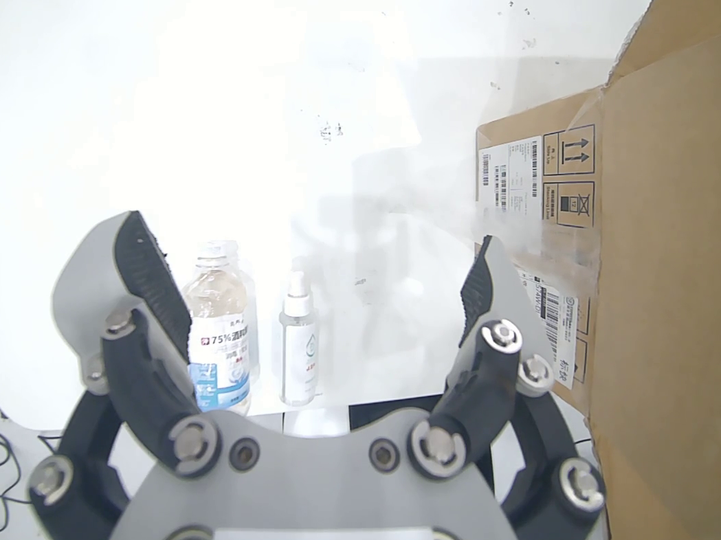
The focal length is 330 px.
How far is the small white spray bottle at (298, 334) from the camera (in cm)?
34.5
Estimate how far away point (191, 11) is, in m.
0.325
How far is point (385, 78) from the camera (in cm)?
34.6
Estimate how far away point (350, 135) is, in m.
0.349
